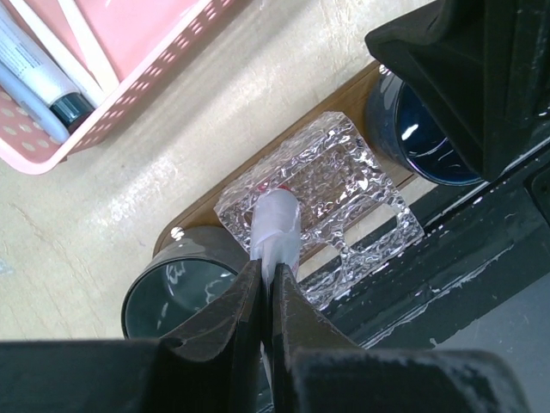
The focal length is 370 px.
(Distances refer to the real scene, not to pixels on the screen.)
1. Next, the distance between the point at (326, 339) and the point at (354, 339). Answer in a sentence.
They're about 32.8 cm apart.
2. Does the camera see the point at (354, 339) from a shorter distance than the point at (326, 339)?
No.
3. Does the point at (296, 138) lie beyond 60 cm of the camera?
No.
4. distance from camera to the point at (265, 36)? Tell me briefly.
30.7 cm or so.
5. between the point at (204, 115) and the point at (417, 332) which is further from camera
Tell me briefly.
Looks like the point at (417, 332).
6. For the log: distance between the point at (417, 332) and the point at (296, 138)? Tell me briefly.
roughly 24.7 cm
